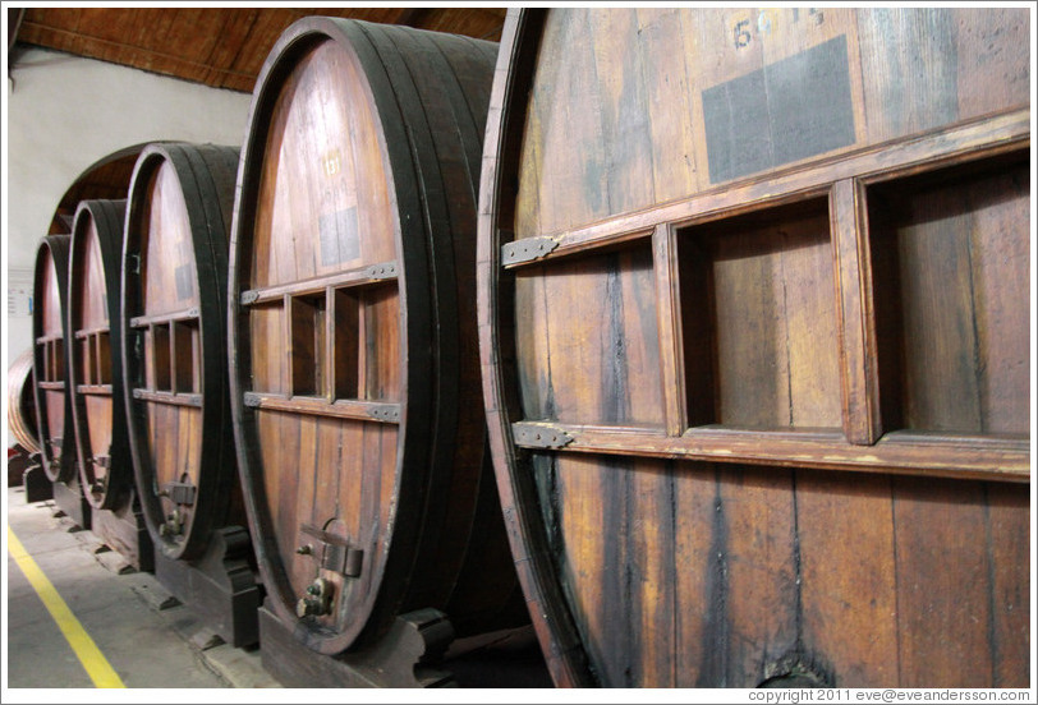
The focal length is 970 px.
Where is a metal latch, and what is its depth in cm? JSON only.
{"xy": [333, 552], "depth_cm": 406.2}
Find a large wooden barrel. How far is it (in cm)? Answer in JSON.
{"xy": [765, 345], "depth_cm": 254.1}
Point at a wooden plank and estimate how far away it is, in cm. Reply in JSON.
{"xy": [811, 179], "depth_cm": 230.8}
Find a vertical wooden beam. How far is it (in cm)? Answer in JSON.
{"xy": [855, 314], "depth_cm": 223.9}
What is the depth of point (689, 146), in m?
2.627
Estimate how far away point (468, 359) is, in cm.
364.3
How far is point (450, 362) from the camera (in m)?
3.587
